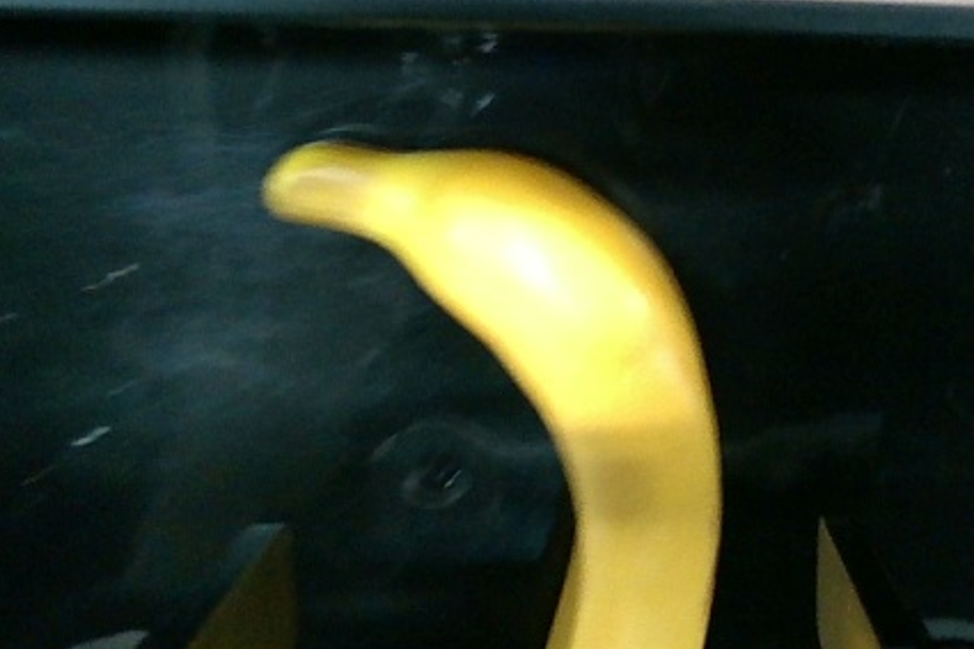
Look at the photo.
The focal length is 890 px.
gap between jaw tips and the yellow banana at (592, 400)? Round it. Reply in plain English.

About 3 centimetres from the yellow banana at (592, 400).

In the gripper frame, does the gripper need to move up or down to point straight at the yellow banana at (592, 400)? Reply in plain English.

Go up.

